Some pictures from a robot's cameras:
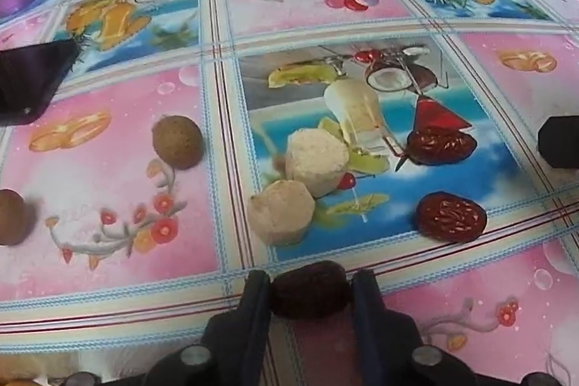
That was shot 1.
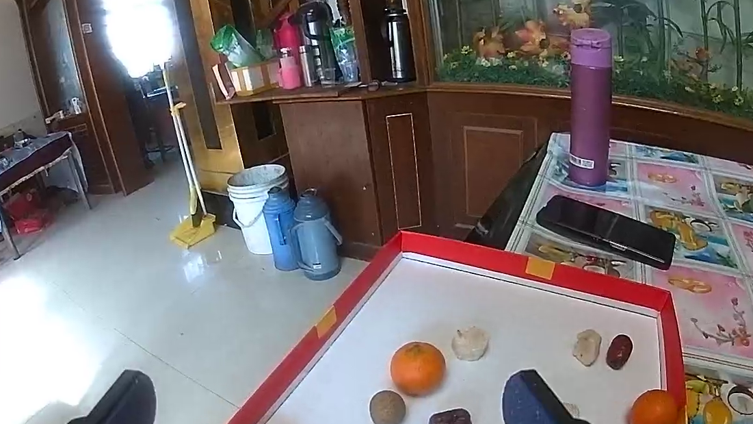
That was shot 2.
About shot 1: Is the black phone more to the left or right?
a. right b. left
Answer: b
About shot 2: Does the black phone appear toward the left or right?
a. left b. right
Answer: b
